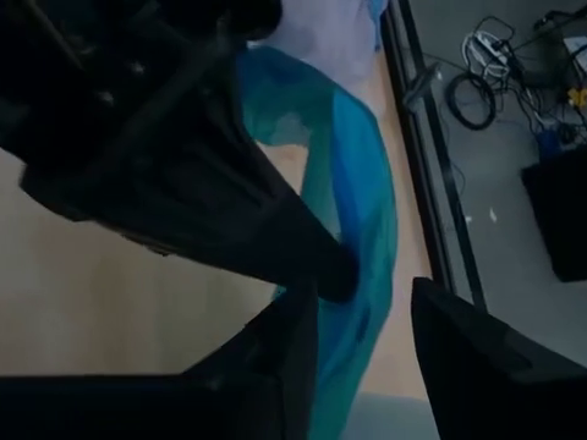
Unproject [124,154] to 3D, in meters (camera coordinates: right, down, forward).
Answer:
(-0.046, -0.018, 0.110)

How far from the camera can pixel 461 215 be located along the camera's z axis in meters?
1.748

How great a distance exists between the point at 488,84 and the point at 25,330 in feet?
7.719

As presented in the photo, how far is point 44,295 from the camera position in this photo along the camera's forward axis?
353 millimetres

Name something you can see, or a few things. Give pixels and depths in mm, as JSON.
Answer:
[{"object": "teal bag", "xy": [350, 208], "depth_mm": 136}]

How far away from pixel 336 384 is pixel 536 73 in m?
2.789

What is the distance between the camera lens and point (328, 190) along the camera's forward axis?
144 mm

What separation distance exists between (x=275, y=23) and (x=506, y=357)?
16.3cm

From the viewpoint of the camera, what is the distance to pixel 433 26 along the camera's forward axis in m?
2.017

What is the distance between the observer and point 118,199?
0.115 meters

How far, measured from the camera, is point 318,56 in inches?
16.18

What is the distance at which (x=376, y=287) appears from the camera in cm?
14.0

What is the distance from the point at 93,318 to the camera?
1.205 feet

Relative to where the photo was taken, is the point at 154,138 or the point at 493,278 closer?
the point at 154,138

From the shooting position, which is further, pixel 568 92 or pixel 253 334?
pixel 568 92

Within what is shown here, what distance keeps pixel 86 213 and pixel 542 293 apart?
2.186 metres

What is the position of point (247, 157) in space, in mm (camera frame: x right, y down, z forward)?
(-14, -20, 127)

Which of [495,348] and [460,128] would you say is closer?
[495,348]
